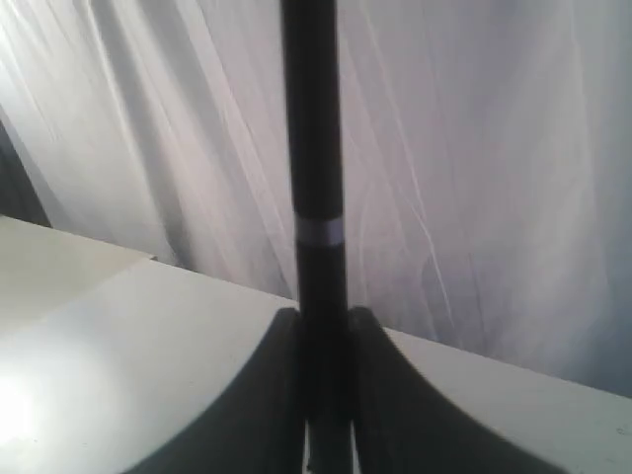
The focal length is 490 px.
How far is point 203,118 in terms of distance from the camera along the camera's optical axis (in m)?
1.024

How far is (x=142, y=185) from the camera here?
1439mm

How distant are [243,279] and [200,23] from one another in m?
0.598

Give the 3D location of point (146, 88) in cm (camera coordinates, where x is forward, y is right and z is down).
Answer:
(116.3, -40.0, -30.3)

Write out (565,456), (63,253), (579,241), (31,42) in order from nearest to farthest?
1. (565,456)
2. (579,241)
3. (63,253)
4. (31,42)

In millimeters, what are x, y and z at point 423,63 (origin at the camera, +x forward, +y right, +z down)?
(566, 125, -176)

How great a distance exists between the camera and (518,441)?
44.7cm

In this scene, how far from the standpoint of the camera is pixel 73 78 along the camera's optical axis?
147.4 cm

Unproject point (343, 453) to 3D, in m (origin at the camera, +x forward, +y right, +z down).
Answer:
(0.105, 0.006, 0.051)

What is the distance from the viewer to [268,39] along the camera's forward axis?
0.761 m

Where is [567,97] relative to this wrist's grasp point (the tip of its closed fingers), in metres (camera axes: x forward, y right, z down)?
(0.339, 0.234, -0.145)

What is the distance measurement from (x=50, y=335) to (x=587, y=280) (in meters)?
0.940

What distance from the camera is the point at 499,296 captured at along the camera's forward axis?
0.625 meters

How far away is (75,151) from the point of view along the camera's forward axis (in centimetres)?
178.3

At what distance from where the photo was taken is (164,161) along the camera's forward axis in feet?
4.142

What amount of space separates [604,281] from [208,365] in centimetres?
51.5

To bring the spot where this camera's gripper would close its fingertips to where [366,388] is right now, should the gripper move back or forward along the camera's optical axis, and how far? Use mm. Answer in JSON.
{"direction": "back", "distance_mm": 37}

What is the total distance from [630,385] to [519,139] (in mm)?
298

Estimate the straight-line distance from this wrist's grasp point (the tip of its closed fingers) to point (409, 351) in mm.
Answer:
514

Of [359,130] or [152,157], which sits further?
[152,157]

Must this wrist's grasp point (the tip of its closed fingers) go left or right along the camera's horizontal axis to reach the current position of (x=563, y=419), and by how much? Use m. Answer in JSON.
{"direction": "right", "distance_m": 0.228}

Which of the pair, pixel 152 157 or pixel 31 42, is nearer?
pixel 152 157

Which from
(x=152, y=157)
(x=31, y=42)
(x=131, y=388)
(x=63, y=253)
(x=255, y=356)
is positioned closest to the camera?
(x=255, y=356)

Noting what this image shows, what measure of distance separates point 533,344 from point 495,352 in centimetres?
6.8

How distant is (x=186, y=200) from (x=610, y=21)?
1046mm

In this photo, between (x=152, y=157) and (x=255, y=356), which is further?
(x=152, y=157)

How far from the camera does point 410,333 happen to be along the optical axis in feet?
2.611
